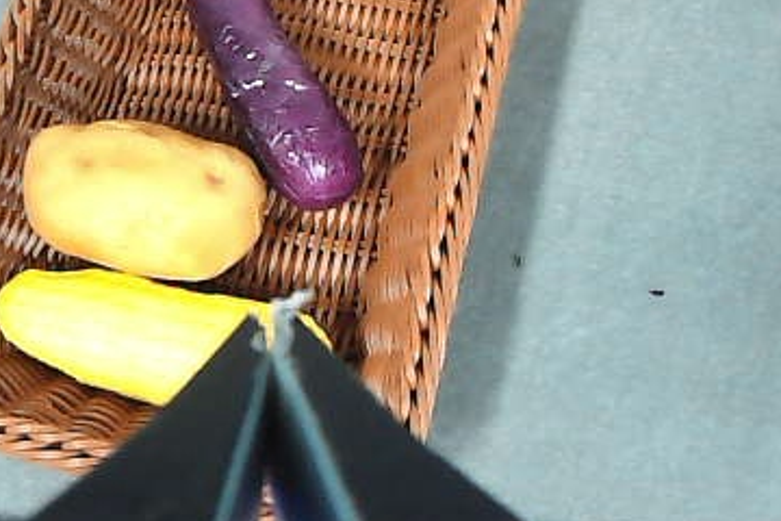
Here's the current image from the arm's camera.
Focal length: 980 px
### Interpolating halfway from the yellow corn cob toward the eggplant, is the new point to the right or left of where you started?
right

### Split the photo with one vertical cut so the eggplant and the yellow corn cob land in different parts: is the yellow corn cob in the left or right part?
left

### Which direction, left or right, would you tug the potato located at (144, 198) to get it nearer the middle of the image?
right

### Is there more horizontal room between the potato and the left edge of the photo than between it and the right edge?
no

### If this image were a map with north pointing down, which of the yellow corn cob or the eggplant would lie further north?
the yellow corn cob

